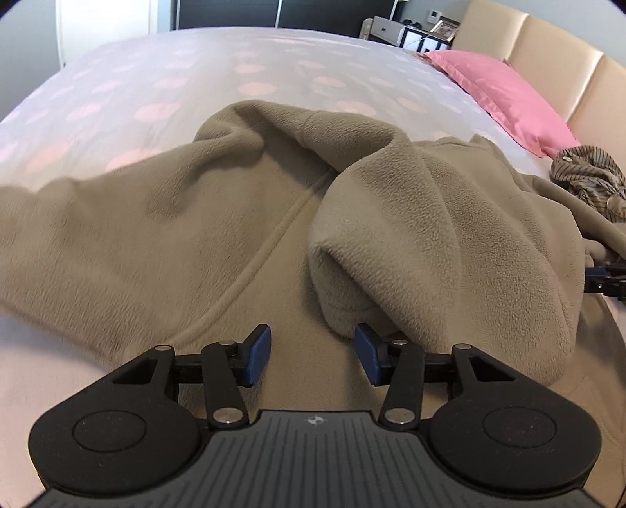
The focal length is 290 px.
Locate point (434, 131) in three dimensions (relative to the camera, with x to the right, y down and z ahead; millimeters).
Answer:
(227, -250, 490)

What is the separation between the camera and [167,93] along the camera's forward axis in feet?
1.36

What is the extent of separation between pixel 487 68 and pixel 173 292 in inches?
49.34

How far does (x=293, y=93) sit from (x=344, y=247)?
447mm

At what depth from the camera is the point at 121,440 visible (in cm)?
4.6

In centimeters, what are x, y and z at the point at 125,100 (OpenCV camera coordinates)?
(-34.6, -29.3, 38.9)

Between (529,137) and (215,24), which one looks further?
(215,24)

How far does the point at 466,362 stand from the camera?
82mm

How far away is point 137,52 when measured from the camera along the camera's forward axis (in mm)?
618

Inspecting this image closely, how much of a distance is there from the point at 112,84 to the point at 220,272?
60.6cm

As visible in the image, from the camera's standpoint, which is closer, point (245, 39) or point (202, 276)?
point (202, 276)

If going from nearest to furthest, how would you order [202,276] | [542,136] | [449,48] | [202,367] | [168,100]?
[202,367] → [202,276] → [168,100] → [542,136] → [449,48]

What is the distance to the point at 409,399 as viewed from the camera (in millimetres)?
68

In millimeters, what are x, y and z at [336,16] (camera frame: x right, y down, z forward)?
(158, -1874, 1651)

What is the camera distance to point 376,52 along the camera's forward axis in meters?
0.92

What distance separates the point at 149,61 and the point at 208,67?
0.719 feet

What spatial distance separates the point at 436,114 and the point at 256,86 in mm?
393

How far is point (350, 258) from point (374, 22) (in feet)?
7.20

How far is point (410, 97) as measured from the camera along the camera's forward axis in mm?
605

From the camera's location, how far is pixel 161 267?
17.7 cm

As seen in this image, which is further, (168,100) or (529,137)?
(529,137)

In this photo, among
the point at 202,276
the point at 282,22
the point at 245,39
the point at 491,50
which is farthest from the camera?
the point at 282,22

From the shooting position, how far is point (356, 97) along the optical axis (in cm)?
51.6
